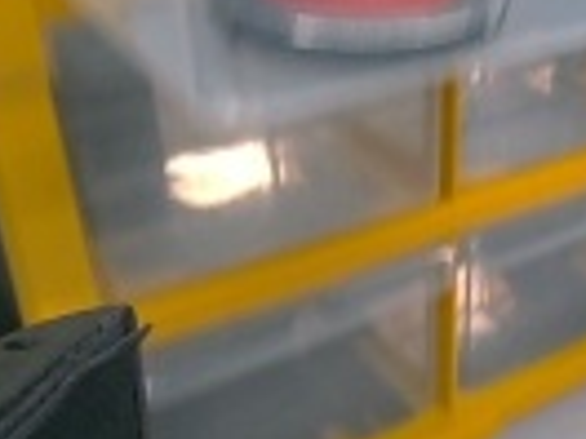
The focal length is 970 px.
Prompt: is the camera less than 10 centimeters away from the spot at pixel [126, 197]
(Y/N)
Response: N

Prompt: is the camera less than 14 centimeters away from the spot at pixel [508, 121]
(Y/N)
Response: N

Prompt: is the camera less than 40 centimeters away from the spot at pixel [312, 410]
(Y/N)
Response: Y

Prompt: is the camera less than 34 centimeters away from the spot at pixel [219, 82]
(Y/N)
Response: Y

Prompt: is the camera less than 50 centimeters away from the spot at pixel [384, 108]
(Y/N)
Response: Y

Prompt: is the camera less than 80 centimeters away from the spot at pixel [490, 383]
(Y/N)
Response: Y

